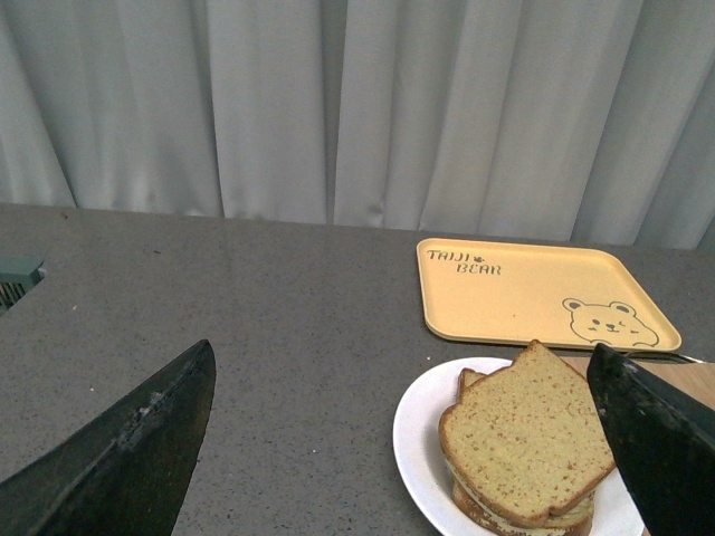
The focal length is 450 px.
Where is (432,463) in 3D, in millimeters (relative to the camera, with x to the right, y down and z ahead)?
(62, 155, 364)

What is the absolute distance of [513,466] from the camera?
321mm

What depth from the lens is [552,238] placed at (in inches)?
29.98

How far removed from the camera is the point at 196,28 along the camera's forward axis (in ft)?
1.98

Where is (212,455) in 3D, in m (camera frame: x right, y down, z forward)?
(-0.124, 0.155, 0.381)

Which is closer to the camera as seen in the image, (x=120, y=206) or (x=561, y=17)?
(x=561, y=17)

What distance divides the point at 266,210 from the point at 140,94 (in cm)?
24.6

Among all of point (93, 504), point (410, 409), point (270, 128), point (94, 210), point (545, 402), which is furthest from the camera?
point (94, 210)

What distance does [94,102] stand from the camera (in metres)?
0.67

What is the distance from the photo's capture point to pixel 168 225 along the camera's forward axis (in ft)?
2.38

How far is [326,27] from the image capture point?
59.6 centimetres

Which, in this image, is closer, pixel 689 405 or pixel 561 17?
pixel 689 405

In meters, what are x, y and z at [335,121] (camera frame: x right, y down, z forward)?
(-0.032, -0.230, 0.667)

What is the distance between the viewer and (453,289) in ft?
2.00

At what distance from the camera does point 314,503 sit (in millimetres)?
349

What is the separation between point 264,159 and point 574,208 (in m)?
0.51

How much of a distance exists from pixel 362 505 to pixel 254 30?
0.58 meters

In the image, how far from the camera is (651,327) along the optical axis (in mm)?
565

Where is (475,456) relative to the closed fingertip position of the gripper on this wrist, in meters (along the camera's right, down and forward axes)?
(0.077, 0.116, 0.227)

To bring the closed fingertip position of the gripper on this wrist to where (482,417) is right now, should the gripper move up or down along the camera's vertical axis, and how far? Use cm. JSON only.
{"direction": "down", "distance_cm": 9.4}

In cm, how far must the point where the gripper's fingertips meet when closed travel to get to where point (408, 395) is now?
31.9

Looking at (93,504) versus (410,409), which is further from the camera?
(410,409)

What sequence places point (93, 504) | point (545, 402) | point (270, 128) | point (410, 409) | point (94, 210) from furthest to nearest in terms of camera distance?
point (94, 210), point (270, 128), point (410, 409), point (545, 402), point (93, 504)

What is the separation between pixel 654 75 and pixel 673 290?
30.5 cm

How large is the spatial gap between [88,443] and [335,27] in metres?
0.64

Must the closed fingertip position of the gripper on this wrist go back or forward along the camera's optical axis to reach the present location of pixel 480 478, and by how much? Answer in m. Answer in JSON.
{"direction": "forward", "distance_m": 0.215}

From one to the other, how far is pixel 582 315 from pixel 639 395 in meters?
0.55
